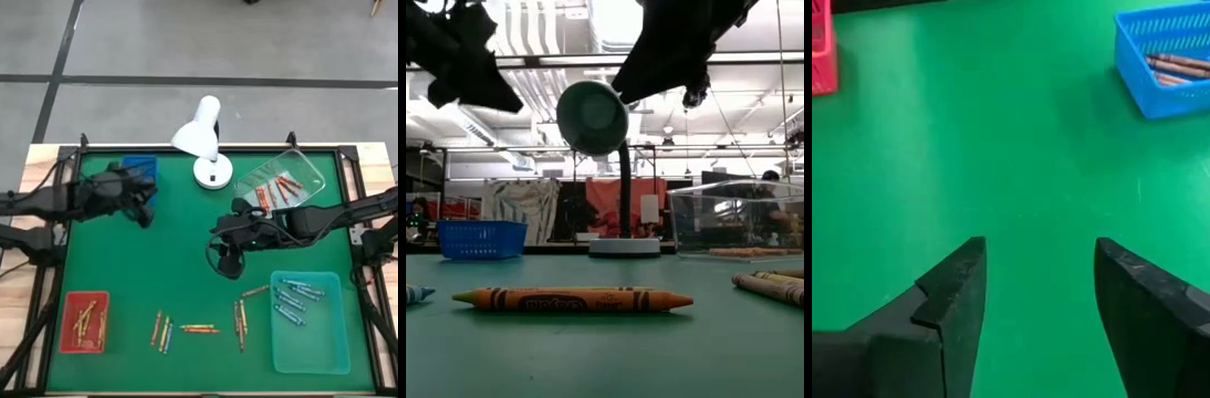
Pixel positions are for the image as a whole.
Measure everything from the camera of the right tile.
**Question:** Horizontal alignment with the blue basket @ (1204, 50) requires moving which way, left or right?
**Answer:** right

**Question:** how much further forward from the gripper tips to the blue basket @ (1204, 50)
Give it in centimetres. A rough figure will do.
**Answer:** 36 centimetres

